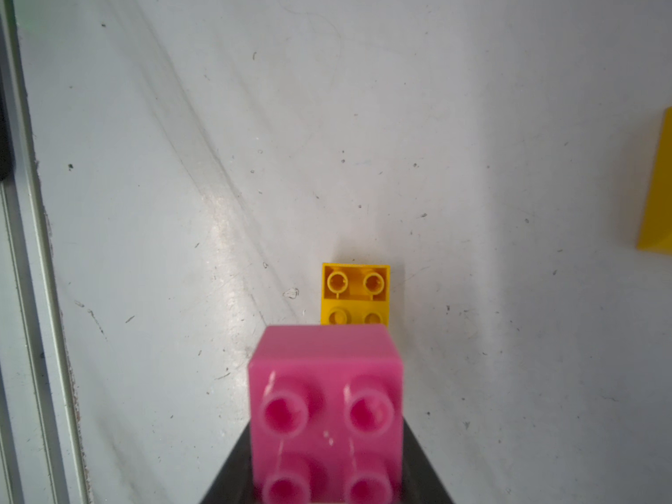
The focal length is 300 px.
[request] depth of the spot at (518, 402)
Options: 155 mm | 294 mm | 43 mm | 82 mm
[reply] 155 mm
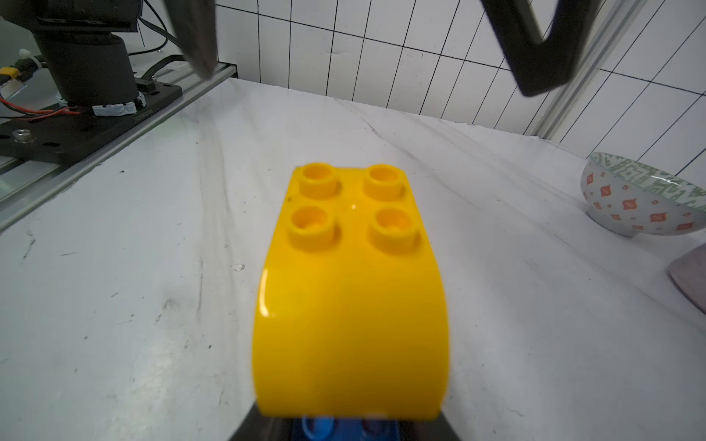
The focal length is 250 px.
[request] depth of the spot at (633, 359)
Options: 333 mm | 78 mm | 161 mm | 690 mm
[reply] 161 mm
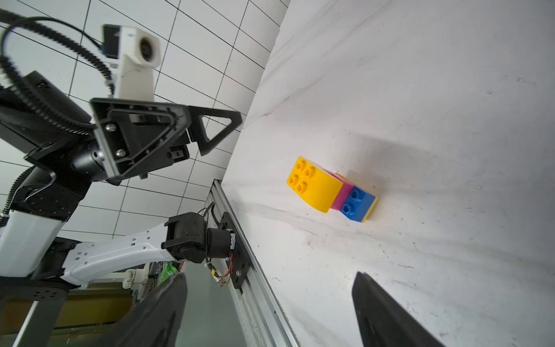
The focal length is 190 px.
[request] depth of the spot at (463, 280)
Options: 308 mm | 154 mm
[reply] 154 mm
